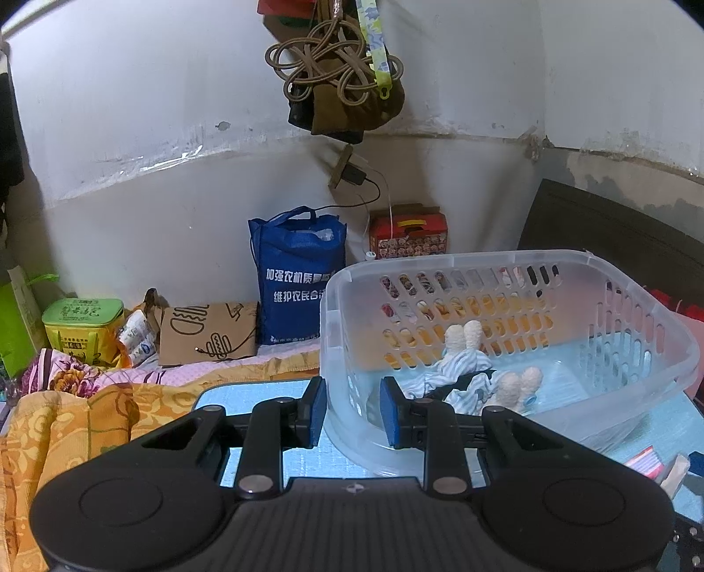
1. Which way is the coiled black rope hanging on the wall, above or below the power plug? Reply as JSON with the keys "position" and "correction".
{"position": "above", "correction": "The coiled rope is brown, not black."}
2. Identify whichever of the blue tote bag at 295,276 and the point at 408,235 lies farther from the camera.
the point at 408,235
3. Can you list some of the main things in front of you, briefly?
Plastic basket, bags, boxes, coiled rope, patterned bedding.
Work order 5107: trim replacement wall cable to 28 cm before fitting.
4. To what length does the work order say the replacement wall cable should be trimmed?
The work order says to trim it to 28 cm.
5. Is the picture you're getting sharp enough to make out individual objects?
Yes, reasonably sharp.
